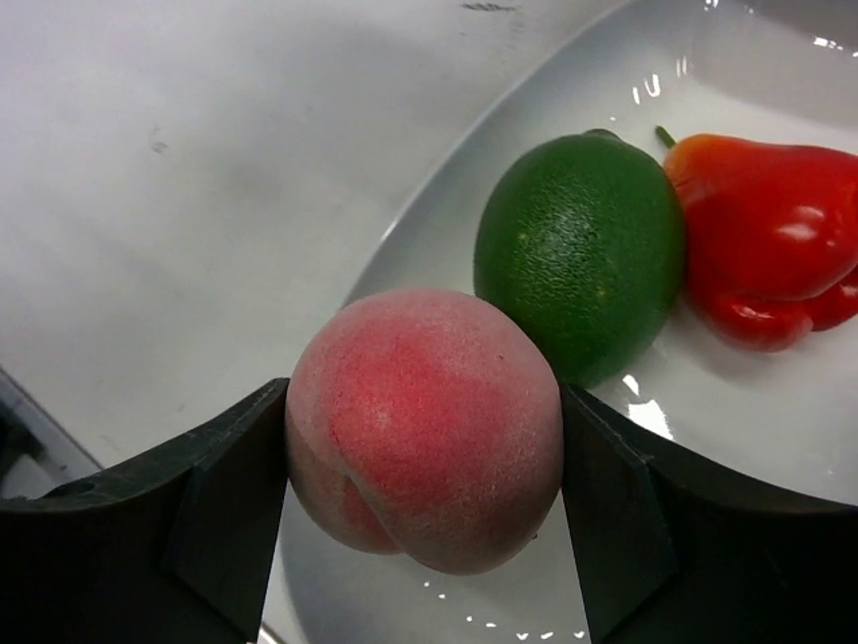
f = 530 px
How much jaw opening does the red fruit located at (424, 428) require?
About 0.063m, judging by the image.
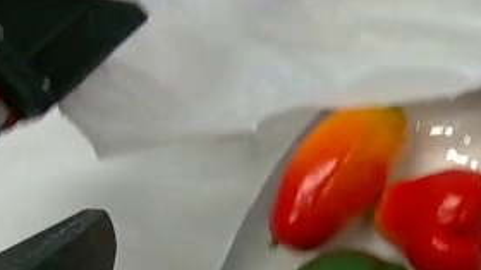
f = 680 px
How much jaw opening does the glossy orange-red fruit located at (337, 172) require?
About 0.053m, judging by the image.
